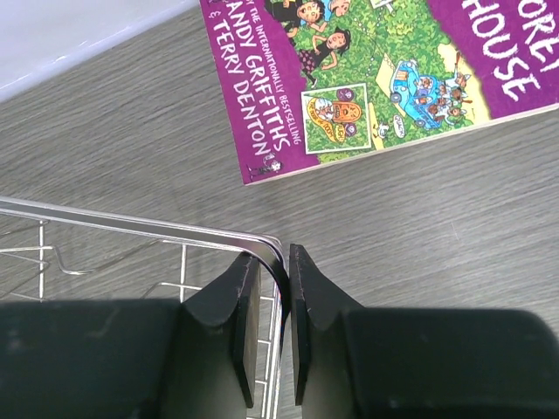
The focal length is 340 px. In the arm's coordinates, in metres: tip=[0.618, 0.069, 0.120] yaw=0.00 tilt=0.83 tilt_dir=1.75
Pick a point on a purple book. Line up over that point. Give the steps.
Purple book: pixel (330, 82)
Where the gripper would land: (302, 226)
Error right in the image: about 0.019 m
Error up in the image: about 0.090 m
Image right, in the arm's axes = (cos(yaw), sin(yaw)) = (cos(0.00), sin(0.00)) = (1.000, 0.000)
Image up, in the arm's axes = (-sin(yaw), cos(yaw)) = (0.000, 1.000)
Move = error right * image right + error up * image up = 0.019 * (1.000, 0.000) + 0.090 * (0.000, 1.000) = (0.019, 0.090) m
Target = tip + move = (0.618, 0.069) + (0.019, 0.090) = (0.637, 0.159) m
Length of the move = sqrt(0.019^2 + 0.090^2) = 0.092 m
Lined up already (within 0.02 m)? 0.092 >= 0.02, so no
